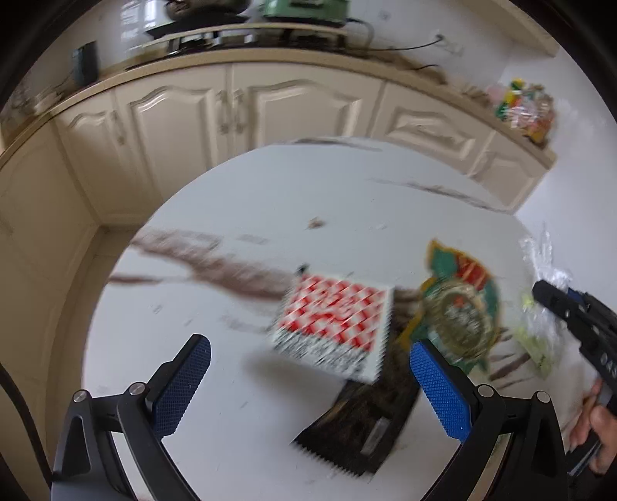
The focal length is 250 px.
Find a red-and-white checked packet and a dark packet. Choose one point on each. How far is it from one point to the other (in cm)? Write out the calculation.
Red-and-white checked packet: at (331, 320), depth ~ 18.7 cm
Dark packet: at (358, 420), depth ~ 14.8 cm
Offset across the image ~ 6.7 cm
Depth offset = 18.7 - 14.8 = 3.9 cm
Distance = sqrt(offset across the image**2 + depth offset**2) = sqrt(6.7**2 + 3.9**2) = 7.8 cm
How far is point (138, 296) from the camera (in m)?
0.173
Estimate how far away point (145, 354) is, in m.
0.150
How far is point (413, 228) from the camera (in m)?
0.257
